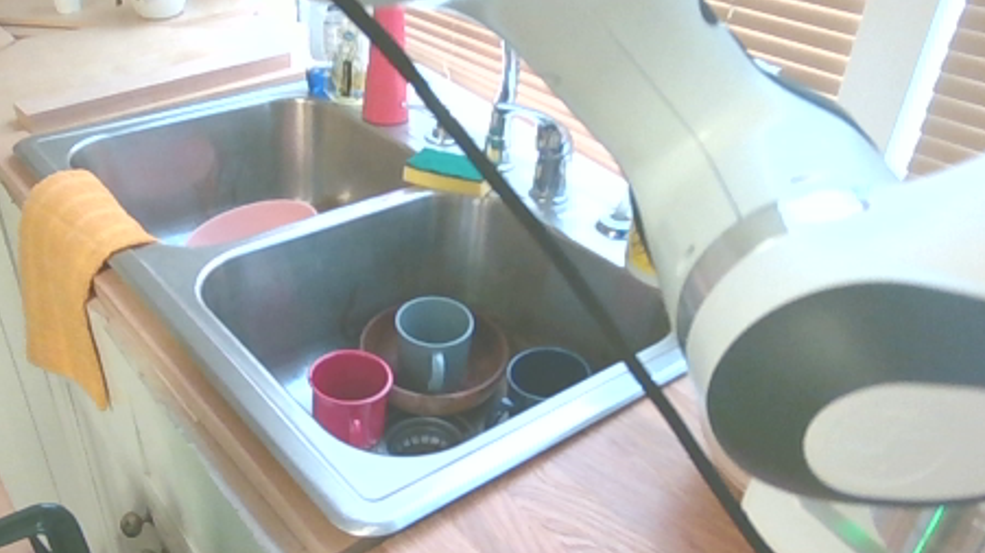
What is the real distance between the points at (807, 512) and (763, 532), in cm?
3.6
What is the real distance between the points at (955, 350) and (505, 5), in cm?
16.8
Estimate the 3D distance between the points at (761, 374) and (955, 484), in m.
0.065
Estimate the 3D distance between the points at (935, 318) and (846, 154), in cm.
8.6
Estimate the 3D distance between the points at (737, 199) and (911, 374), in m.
0.089
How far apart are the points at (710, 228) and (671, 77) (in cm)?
6.0
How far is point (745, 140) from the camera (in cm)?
32.0
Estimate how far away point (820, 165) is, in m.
0.291
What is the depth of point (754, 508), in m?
0.438
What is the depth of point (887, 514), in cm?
34.2
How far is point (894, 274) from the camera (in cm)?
24.0
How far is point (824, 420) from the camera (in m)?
0.249
